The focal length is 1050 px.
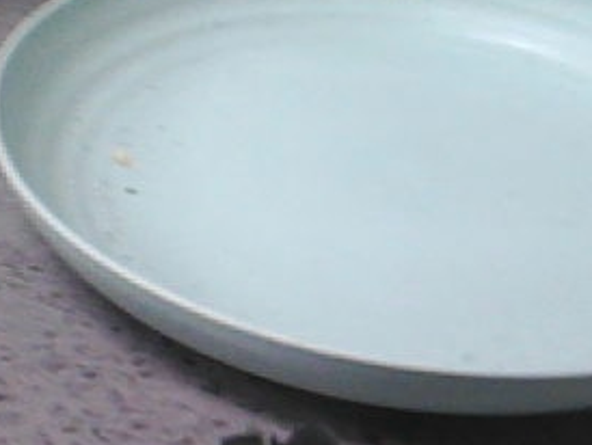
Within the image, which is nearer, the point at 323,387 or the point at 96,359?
the point at 323,387

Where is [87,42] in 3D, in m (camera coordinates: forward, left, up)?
(0.284, 0.056, 0.048)

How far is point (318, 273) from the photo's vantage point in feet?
0.767

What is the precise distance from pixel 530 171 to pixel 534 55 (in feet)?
0.201

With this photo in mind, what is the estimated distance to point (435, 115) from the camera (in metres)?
0.296

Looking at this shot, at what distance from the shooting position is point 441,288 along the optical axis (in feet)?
0.764

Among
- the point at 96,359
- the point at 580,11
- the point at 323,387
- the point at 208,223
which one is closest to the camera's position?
the point at 323,387

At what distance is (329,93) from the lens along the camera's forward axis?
0.301 metres

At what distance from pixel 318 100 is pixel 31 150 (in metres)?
0.088

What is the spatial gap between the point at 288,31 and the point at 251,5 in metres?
0.014

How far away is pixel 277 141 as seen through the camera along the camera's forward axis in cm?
27.8

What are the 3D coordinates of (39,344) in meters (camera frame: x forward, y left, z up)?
(0.211, 0.051, -0.024)

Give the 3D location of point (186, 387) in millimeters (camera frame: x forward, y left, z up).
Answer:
(205, 21, -32)

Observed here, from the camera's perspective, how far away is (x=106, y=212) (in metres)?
0.245

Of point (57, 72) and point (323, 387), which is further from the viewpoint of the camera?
point (57, 72)

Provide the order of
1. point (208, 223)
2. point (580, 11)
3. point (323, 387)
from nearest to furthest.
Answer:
point (323, 387), point (208, 223), point (580, 11)

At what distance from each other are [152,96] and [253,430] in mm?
122

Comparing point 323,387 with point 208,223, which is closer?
point 323,387

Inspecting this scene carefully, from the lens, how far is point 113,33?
0.293 metres

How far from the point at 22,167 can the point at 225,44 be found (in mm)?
99

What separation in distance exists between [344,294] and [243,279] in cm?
2.2

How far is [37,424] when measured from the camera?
19.3 centimetres

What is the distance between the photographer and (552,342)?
221mm
